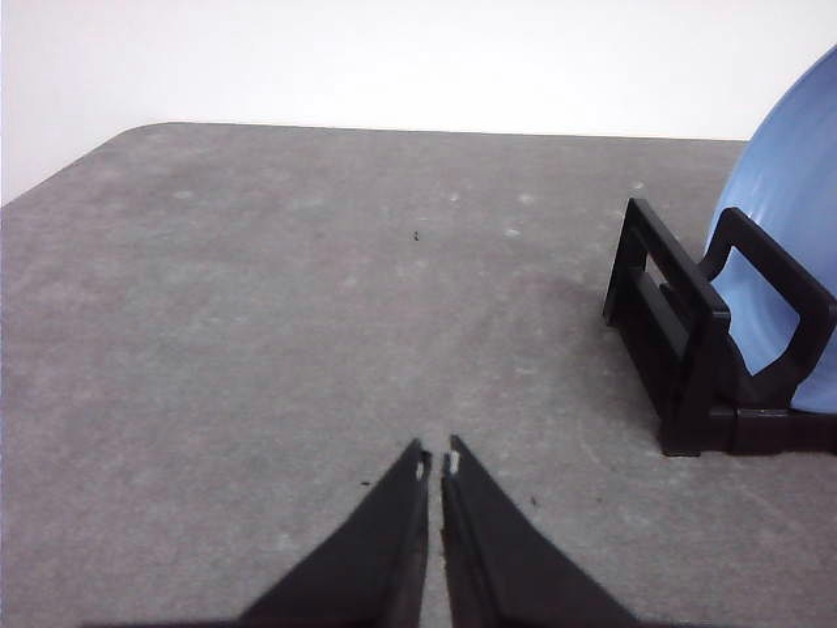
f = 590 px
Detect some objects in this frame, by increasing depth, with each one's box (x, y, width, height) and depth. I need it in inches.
- black dish rack: [604, 199, 233, 256], 12.3 in
- blue plate: [709, 46, 128, 366], 13.8 in

